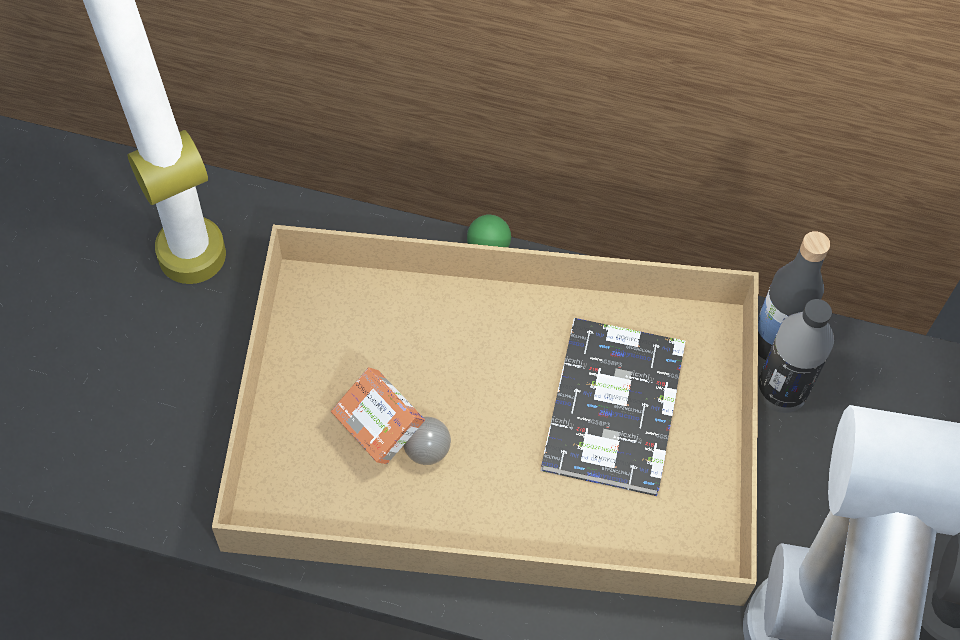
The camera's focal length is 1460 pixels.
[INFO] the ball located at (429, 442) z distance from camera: 1.7 m
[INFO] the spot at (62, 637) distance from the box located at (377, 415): 1.1 m
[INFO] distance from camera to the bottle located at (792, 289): 1.7 m
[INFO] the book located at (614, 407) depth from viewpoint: 1.7 m
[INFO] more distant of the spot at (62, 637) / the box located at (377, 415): the spot at (62, 637)
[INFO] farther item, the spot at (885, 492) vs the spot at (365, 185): the spot at (365, 185)
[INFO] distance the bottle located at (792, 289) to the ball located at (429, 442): 0.5 m
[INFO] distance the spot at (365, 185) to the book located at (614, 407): 0.9 m
